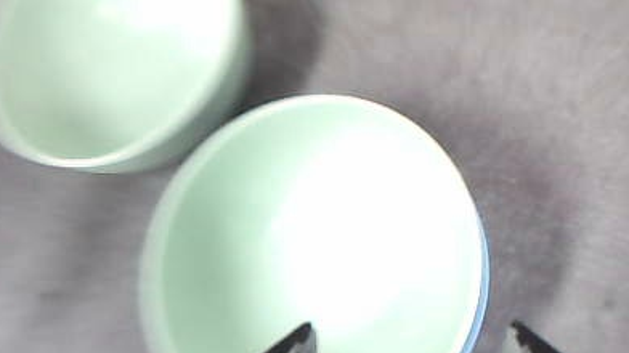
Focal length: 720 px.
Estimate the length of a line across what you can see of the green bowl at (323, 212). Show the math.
True size: about 14.2 cm
Edges: (159, 206), (477, 333)
Size in pixels = sqrt((477 - 159)^2 + (333 - 206)^2) = 342 px
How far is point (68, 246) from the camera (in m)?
0.382
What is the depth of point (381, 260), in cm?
34.3
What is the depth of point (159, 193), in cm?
38.0
